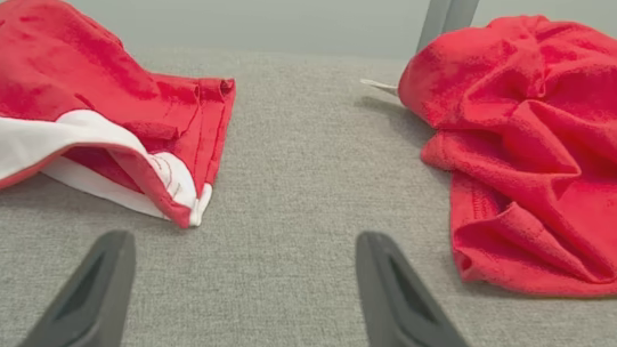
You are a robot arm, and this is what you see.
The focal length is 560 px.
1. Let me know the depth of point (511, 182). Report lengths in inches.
Approximately 12in.
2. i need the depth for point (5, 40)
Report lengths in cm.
I'd say 31cm.
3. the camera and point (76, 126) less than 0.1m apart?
nope
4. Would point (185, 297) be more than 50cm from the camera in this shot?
nope
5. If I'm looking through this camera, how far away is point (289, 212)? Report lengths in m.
About 0.29m.
